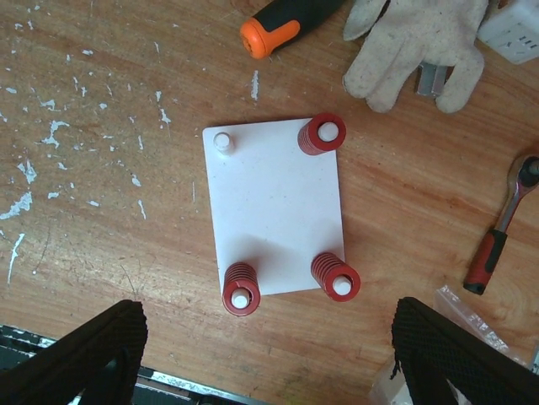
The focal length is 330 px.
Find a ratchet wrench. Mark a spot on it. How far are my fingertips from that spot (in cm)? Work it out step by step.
Where the fingertips would meet: pixel (269, 313), depth ≈ 9.6 cm
Ratchet wrench: pixel (523, 179), depth ≈ 32.2 cm
Forward = object depth - fingertip depth = 32.2 - 9.6 = 22.6 cm
Right of the fingertips ≈ 25.5 cm
Down from the fingertips ≈ -5.4 cm
Straight-line distance = √(forward² + right² + down²) = √(22.6² + 25.5² + (-5.4)²) = 34.5 cm
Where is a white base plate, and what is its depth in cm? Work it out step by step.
Location: (275, 198)
Edge pixels: (266, 122), (286, 292)
Span in pixels = √((286 - 266)² + (292 - 122)²) = 171 px
True span ≈ 15.8 cm
Distance = focal length · true span / span in pixels = 330 · 15.8 / 171 = 30.5 cm
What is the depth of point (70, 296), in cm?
31.0
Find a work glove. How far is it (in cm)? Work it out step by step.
Location: (433, 31)
Edge pixels: (358, 55), (482, 56)
Span in pixels = √((482 - 358)² + (56 - 55)²) = 124 px
True span ≈ 10.8 cm
Distance = focal length · true span / span in pixels = 330 · 10.8 / 124 = 28.7 cm
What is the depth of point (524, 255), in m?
0.342
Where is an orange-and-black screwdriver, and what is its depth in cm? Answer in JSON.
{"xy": [283, 21], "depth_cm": 27.1}
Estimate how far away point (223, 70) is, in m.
0.306
